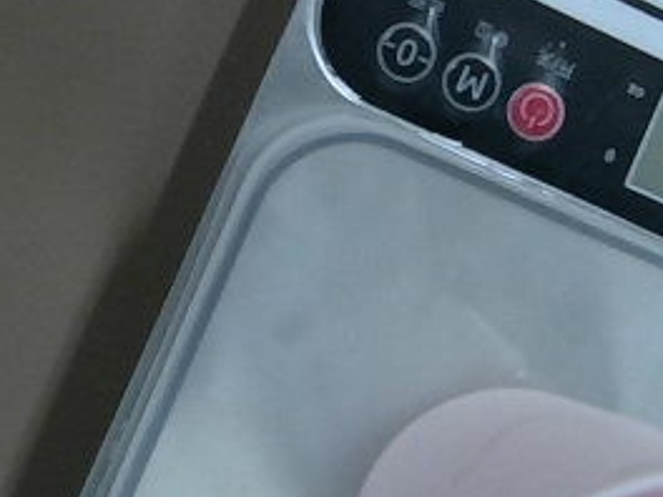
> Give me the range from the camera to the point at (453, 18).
229 mm.
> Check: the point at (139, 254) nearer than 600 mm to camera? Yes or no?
Yes.
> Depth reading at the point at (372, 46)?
227 mm.
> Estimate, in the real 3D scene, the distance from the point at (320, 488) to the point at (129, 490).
35 mm.
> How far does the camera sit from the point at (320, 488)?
222 mm.
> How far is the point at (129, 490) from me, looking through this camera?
216 mm.
